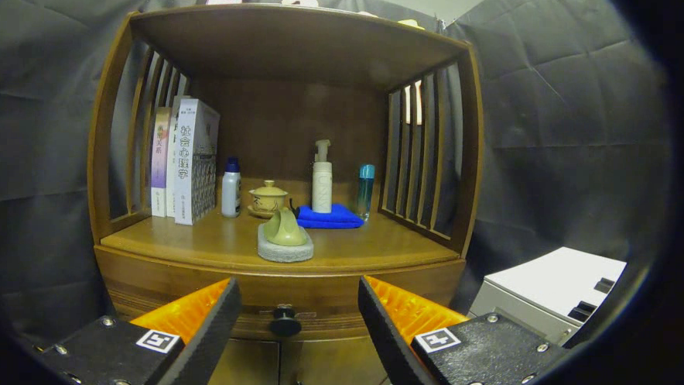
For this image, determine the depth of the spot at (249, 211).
Roughly 54.4 cm.
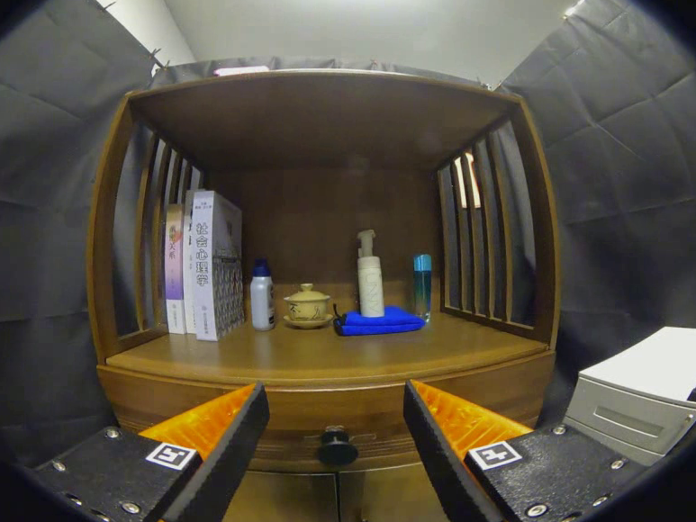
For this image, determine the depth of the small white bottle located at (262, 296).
Roughly 47.0 cm.
